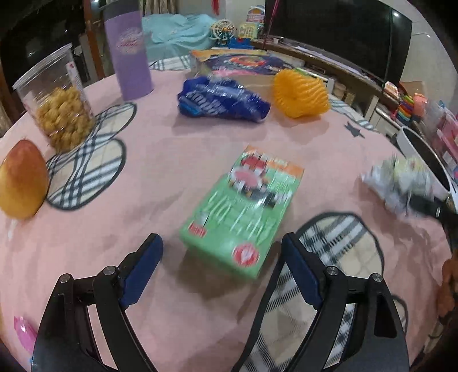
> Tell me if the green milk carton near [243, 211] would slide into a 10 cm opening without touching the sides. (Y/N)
Y
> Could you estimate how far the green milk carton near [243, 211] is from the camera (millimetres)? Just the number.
101
